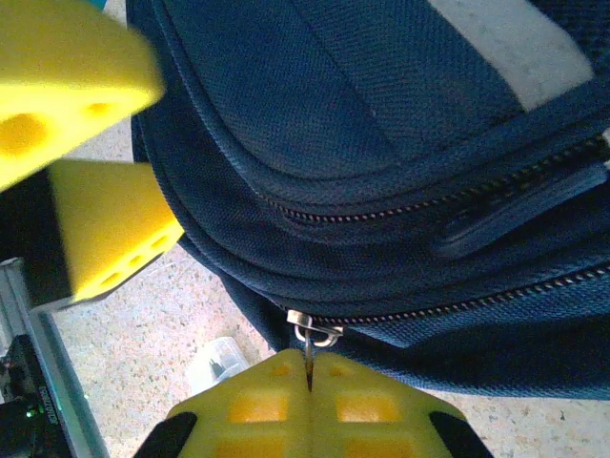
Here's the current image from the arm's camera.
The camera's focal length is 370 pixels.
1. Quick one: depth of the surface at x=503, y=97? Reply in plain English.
Approximately 76 mm.
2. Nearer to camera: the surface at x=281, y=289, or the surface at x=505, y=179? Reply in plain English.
The surface at x=505, y=179.
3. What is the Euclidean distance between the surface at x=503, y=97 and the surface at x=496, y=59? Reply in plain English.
I get 9 mm.
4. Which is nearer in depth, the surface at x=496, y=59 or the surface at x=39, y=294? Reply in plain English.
It's the surface at x=496, y=59.
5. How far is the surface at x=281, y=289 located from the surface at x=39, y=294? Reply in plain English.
Approximately 95 mm.
